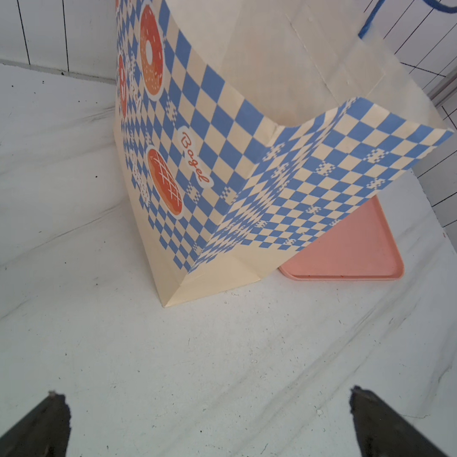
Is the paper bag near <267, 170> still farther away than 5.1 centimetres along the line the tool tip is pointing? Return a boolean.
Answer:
True
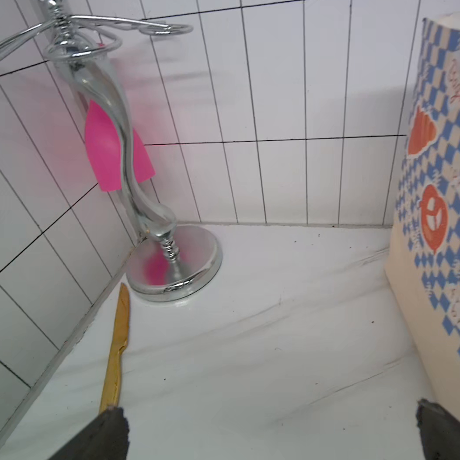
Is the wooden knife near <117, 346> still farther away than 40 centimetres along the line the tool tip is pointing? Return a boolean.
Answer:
False
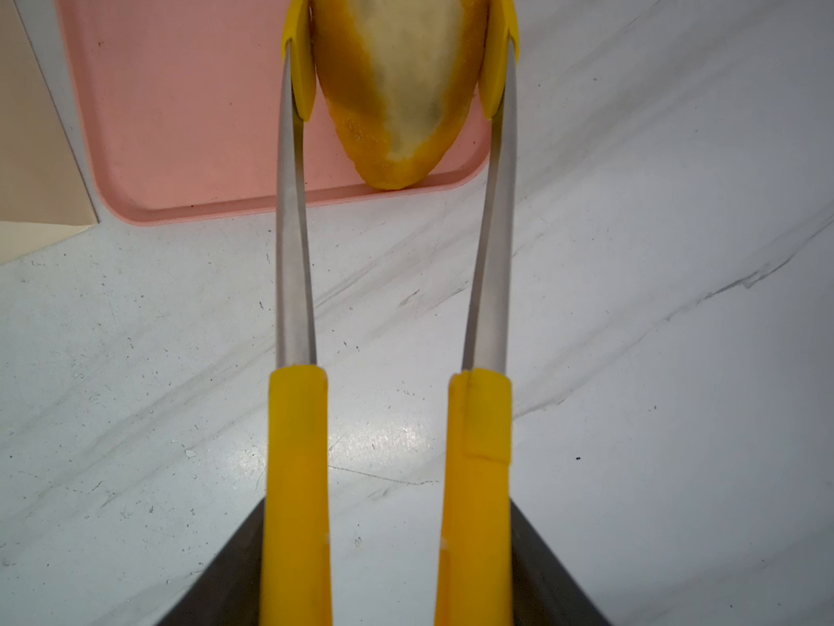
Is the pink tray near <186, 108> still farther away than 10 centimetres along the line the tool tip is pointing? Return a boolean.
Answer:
True
